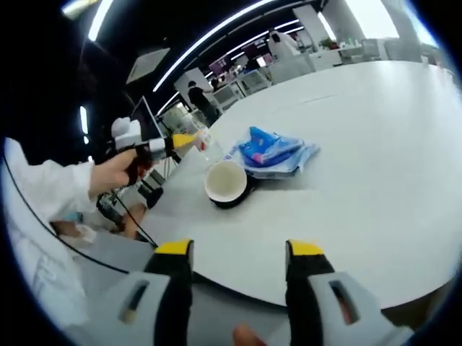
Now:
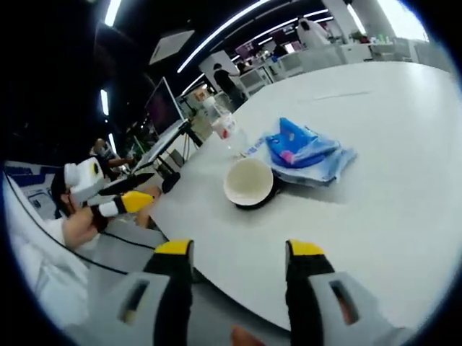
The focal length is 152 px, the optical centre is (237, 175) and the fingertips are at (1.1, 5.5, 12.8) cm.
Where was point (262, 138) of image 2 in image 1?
[235, 147]
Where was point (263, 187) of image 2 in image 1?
[239, 185]
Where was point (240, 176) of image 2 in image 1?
[218, 178]
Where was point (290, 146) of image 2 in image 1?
[260, 150]
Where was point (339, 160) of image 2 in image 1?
[302, 154]
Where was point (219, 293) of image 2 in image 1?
[215, 287]
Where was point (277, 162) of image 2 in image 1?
[249, 164]
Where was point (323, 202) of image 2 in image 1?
[291, 192]
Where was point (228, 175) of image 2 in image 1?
[208, 178]
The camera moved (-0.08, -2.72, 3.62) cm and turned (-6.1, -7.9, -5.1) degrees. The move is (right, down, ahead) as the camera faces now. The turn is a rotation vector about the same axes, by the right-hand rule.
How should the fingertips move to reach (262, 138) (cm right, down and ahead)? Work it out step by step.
Same point in image 1: (235, 147)
Lens distortion: small
Corrected for the turn = (235, 147) rotated by (6.1, 7.9, 5.1) degrees = (260, 130)
Disparity in y = 130 - 138 = -8 px, too small to triangulate
Depth by eye ≈ 33.6 cm
Right of the camera ≈ 5.8 cm
Down from the camera ≈ -8.3 cm
From the fingertips = (right, down, depth) - fingertips = (5.8, -8.3, 33.6) - (1.1, 5.5, 12.8) = (4.7, -13.8, 20.8) cm
Is that point where the fingertips would close? no
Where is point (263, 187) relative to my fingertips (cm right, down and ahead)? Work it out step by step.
Same point in image 1: (239, 185)
Lens distortion: small
Corrected for the turn = (239, 185) rotated by (6.1, 7.9, 5.1) degrees = (260, 170)
Disparity in y = 170 - 187 = -17 px
Pixels from centre = 170 - 175 = -5 px
Depth = (focal length * move down - pixels from centre * move ahead) / disparity = (152 * (-2.72) - (-5) * 3.62) / (-17) = (-413.44 - (-18.1)) / (-17) = -395.34 / (-17) = 23.3 cm
Right of the camera = (x - centre x) * depth / focal length = (263 - 237) * 23.3 / 152 = 4.0 cm
Down from the camera = (y - centre y) * depth / focal length = (187 - 175) * 23.3 / 152 = 1.8 cm
From the fingertips = (right, down, depth) - fingertips = (4.0, 1.8, 23.3) - (1.1, 5.5, 12.8) = (2.9, -3.7, 10.5) cm
Is that point where the fingertips would close? no
